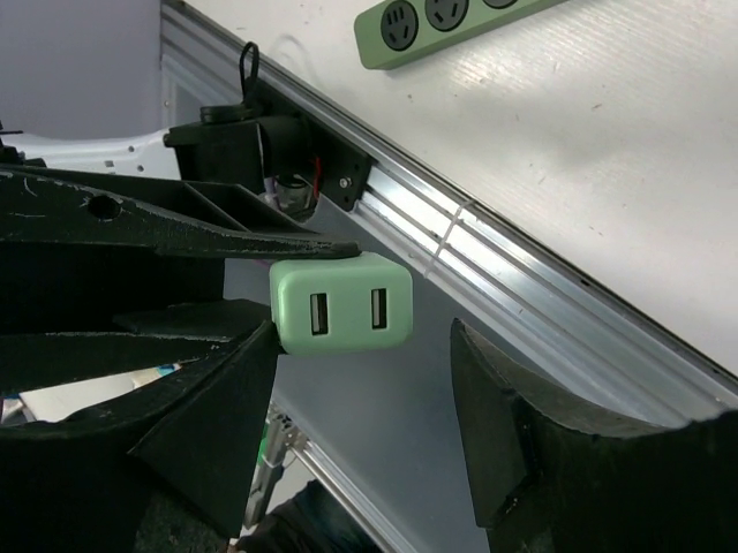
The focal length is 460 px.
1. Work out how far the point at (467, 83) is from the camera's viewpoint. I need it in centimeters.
Approx. 37.2 centimeters.
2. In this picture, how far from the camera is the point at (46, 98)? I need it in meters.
Approx. 0.557 meters.
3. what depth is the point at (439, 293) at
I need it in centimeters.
Approx. 46.4 centimeters.
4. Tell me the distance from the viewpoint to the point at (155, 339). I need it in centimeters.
Approx. 15.2 centimeters.
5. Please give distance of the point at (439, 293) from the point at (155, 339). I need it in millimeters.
Approx. 342 millimeters.
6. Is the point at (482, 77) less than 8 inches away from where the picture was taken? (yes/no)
No.
